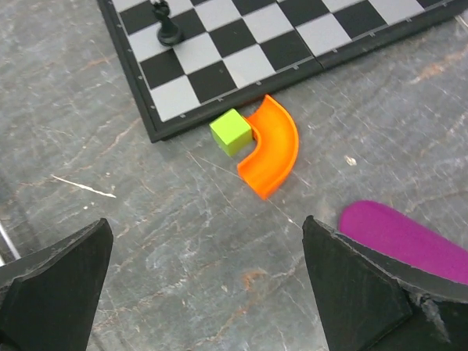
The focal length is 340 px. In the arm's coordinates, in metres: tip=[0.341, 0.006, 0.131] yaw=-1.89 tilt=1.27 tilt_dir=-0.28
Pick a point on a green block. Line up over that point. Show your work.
Green block: at (231, 128)
Where the gripper would land: (231, 267)
Gap right in the image ≈ 0.006 m
Gap up in the image ≈ 0.107 m
Image right, in the arm's axes = (cos(yaw), sin(yaw)) = (cos(-1.89), sin(-1.89)) = (-0.314, -0.949)
Image up, in the arm's axes = (-sin(yaw), cos(yaw)) = (0.949, -0.314)
Move = gap right × image right + gap up × image up = 0.006 × (-0.314, -0.949) + 0.107 × (0.949, -0.314) = (0.100, -0.039) m
Target = tip + move = (0.341, 0.006) + (0.100, -0.039) = (0.441, -0.033) m
Distance to move = √(0.100² + (-0.039)²) = 0.107 m
Lined up before moving (within 0.02 m)? 0.107 ≥ 0.02, so no
